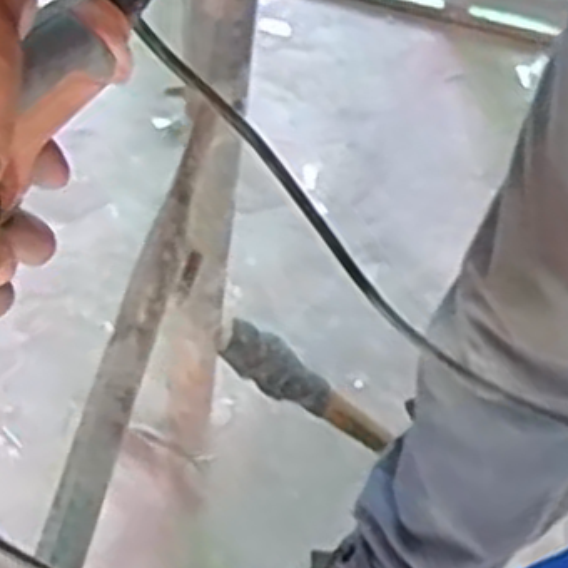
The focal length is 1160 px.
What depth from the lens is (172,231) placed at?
68.9cm

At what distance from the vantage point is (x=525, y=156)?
0.669m

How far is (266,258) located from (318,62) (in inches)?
10.90

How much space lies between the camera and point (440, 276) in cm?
123.9

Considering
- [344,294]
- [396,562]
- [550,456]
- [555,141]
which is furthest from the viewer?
[344,294]

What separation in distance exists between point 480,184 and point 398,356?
23.9cm

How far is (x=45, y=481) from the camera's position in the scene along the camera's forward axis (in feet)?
3.596

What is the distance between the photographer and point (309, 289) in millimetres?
1256

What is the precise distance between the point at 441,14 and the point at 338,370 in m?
0.518

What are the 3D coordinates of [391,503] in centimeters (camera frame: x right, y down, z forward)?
(8.2, 16.7, 90.1)

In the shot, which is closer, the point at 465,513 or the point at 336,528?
the point at 465,513

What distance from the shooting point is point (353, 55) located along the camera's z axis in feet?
4.651

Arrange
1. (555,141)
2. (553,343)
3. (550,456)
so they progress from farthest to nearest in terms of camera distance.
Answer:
(550,456) > (553,343) > (555,141)

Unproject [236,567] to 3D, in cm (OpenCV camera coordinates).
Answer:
(-4.4, 26.0, 107.3)

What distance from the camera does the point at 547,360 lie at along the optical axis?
704 mm

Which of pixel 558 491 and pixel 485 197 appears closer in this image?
pixel 558 491

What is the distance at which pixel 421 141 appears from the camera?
1335 mm

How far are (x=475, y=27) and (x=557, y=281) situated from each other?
2.772 ft

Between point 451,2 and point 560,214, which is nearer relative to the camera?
point 560,214

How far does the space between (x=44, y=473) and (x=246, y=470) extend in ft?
0.636

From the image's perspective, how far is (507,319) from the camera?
68.4 centimetres

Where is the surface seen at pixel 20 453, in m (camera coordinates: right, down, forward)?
(-0.252, 0.162, 1.100)

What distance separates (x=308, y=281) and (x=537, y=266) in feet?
2.047
